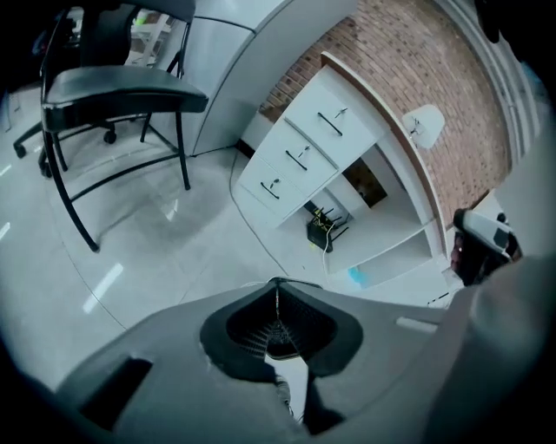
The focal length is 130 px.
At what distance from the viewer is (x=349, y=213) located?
1.04 metres

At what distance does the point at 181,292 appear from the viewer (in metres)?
0.32

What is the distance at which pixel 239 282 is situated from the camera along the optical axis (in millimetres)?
463

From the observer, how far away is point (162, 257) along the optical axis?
13.41 inches

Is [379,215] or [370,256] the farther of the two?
[379,215]

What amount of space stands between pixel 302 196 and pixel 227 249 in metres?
0.41

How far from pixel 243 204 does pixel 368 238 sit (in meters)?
0.83

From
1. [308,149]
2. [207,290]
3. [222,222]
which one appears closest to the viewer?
[207,290]

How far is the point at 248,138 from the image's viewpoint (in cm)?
97.9

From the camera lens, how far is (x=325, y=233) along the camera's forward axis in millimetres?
1061

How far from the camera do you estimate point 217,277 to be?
0.42m

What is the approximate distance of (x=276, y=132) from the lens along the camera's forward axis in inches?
18.49

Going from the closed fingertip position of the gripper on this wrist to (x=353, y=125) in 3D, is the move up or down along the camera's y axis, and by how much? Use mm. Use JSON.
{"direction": "up", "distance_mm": 388}

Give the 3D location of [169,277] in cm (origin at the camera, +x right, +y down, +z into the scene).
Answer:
(-34.1, 18.3, 32.5)

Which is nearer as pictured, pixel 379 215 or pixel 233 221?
pixel 233 221

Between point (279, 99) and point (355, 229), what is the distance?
1.17 metres

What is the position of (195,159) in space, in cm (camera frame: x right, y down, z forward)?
(-48.6, -35.3, 66.5)

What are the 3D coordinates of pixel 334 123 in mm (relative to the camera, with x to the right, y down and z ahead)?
(199, -342, 385)

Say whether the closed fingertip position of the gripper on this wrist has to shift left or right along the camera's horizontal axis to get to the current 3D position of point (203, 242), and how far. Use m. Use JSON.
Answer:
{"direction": "left", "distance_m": 0.295}

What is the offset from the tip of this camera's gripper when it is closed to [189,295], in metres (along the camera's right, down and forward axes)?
(-0.286, 0.187, 0.224)

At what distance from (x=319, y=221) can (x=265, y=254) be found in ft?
2.21

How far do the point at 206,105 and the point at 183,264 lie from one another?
506 millimetres

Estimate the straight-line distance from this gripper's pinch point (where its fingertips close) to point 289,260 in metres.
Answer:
0.61

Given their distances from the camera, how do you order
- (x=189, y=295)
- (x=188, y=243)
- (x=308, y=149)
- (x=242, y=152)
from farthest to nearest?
1. (x=242, y=152)
2. (x=308, y=149)
3. (x=188, y=243)
4. (x=189, y=295)

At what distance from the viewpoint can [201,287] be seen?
1.221ft

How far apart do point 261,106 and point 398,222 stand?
1.27m

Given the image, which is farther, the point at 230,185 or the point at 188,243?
the point at 230,185
